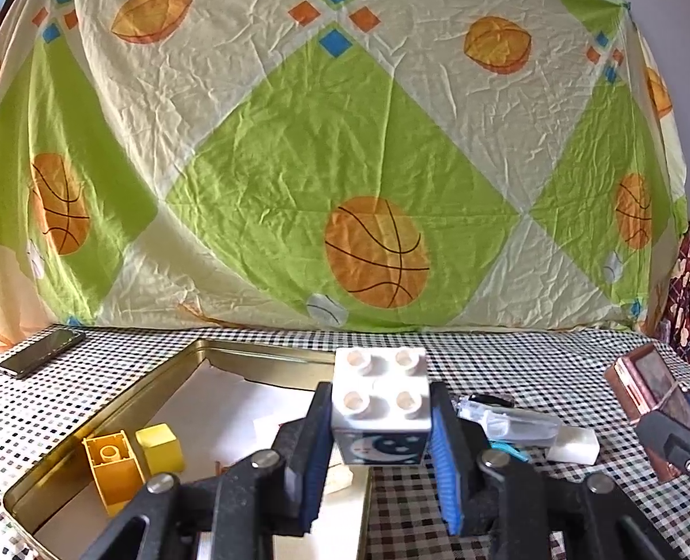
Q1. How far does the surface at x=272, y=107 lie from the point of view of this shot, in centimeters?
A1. Maybe 42.9 cm.

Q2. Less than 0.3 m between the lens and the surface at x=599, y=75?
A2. no

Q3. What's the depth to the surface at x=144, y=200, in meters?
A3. Estimated at 0.446 m.

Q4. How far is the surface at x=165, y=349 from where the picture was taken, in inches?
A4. Looks like 17.1 in.

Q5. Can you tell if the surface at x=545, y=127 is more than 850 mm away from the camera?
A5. no

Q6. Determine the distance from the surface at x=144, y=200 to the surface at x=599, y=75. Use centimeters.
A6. roughly 83.7 cm

